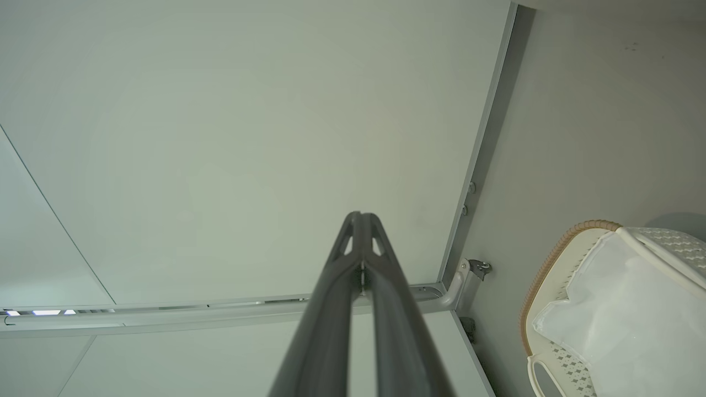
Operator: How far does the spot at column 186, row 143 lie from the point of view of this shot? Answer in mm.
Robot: Roughly 665 millimetres.
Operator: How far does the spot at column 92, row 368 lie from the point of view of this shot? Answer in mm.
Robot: Roughly 701 millimetres.
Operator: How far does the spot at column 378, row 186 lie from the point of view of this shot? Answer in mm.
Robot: Roughly 791 millimetres.
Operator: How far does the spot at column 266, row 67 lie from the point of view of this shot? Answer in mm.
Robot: Roughly 607 millimetres.
